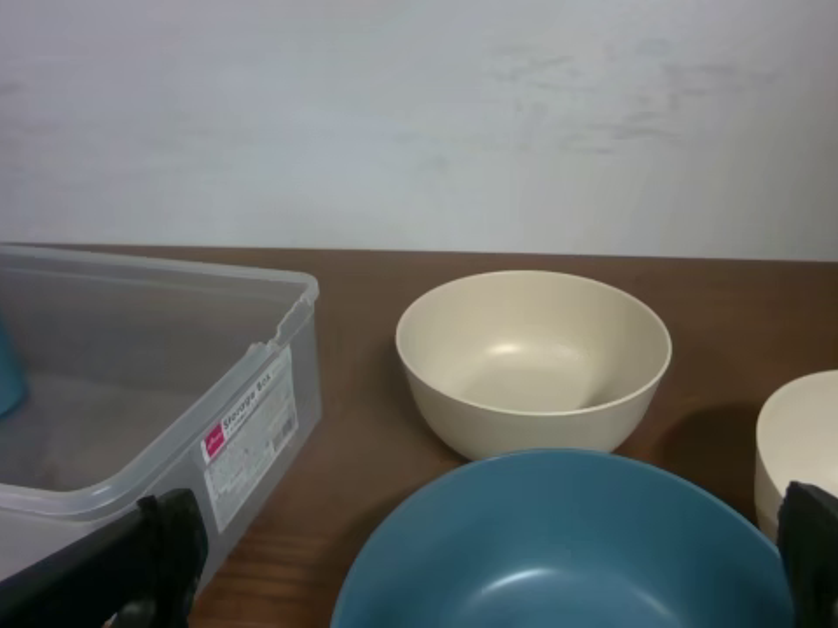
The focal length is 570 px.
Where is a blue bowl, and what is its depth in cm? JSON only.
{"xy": [564, 539], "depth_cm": 26.4}
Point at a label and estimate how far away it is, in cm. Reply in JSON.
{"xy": [243, 443], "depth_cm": 26.8}
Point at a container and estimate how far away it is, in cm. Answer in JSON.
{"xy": [164, 346], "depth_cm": 37.9}
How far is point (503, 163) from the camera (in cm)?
59.0
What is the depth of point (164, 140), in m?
0.599
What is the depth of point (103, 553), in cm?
7.2
